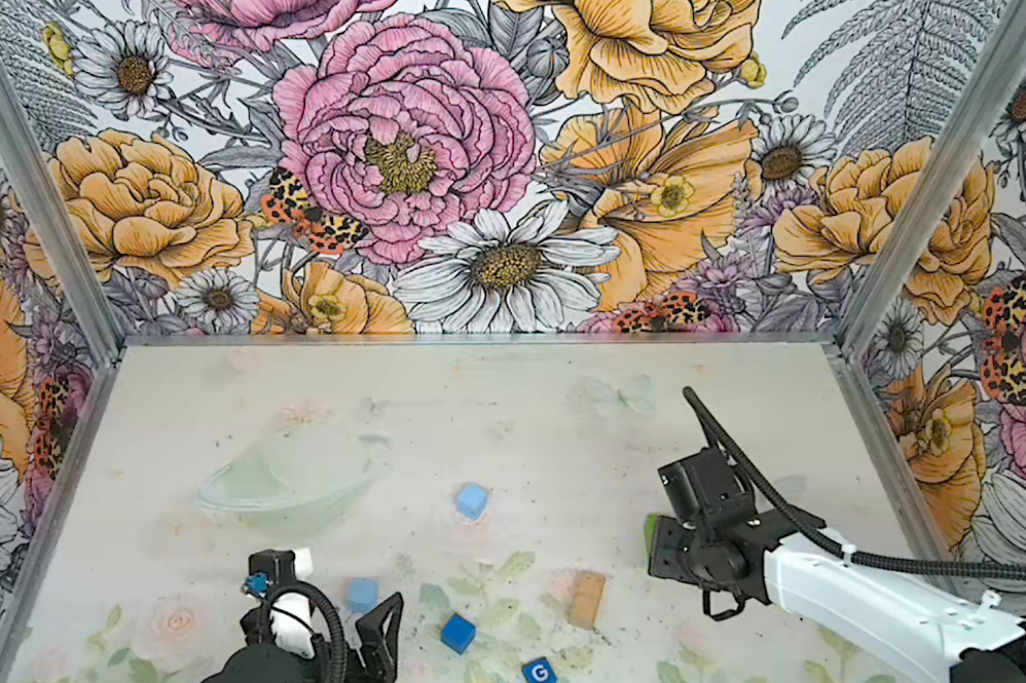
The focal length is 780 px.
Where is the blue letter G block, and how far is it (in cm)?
(538, 673), 88.3 cm
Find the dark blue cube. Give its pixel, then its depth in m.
(456, 633), 0.913 m
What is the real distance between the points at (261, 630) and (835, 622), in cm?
46.8
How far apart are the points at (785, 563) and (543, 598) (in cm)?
39.3
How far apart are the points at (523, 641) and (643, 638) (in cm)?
14.1
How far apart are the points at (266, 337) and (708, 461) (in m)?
0.789
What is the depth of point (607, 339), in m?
1.290
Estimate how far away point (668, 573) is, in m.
0.827
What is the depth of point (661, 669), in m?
0.902
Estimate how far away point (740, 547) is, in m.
0.655
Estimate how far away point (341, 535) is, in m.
1.021
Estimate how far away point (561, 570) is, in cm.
97.0
